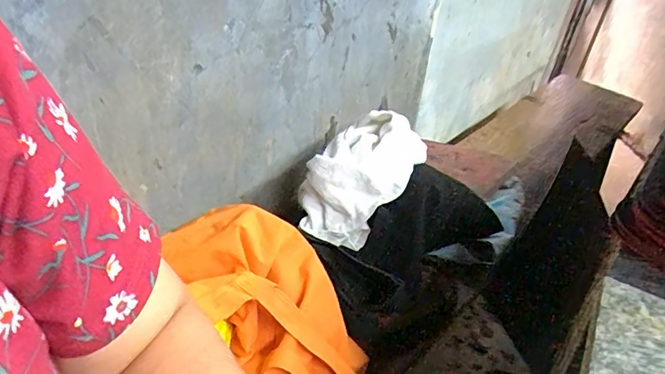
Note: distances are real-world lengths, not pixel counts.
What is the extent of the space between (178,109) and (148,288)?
0.363m

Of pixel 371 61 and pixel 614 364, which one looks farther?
pixel 371 61

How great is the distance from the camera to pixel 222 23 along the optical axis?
0.576m

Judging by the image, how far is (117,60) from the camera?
0.493 meters

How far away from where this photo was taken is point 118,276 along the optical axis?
247 mm

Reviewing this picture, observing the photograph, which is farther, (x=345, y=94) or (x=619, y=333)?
(x=345, y=94)

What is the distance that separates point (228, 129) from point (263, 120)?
6.3 centimetres

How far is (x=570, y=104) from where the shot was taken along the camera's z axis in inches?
47.10

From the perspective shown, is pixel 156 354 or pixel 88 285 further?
pixel 156 354

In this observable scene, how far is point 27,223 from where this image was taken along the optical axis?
195mm

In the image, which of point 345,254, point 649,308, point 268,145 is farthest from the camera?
point 268,145

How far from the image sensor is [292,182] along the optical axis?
782 millimetres

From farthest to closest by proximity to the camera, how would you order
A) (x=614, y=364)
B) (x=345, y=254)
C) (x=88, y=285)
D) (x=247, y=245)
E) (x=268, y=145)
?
(x=268, y=145) > (x=345, y=254) > (x=247, y=245) > (x=614, y=364) > (x=88, y=285)

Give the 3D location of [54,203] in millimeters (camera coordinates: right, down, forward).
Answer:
(-122, 7, 204)

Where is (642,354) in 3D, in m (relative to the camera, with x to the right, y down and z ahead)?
(0.187, 0.101, 0.280)

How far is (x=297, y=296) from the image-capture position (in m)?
0.485

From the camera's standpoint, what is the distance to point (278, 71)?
69.4 centimetres

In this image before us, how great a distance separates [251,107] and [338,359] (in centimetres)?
37.4

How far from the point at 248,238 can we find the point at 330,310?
4.73 inches

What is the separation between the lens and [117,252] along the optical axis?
24.6 cm

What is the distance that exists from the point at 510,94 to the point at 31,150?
162.9 centimetres

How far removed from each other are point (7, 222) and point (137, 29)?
0.368 meters

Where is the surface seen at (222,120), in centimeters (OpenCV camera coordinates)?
(-15.3, -9.3, 64.7)
